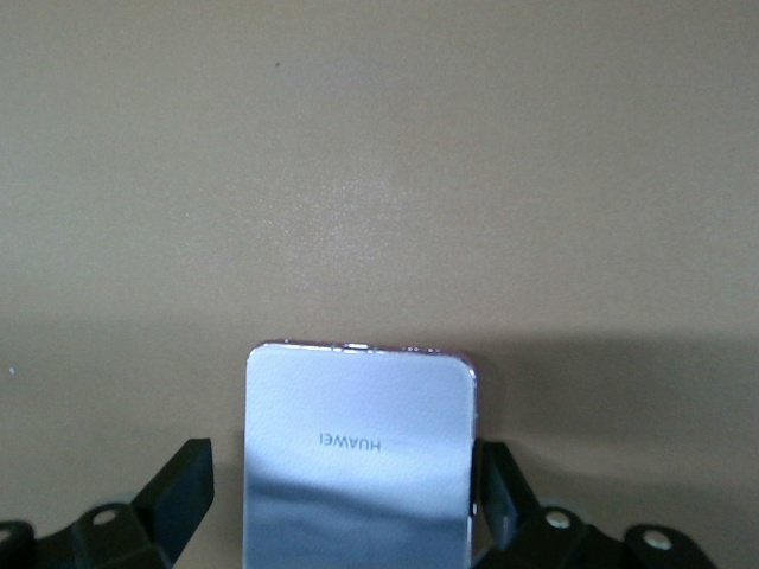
The gripper needs to line up with the phone at pixel x=357, y=468; what side-to-side move does that take? 0.003 metres right
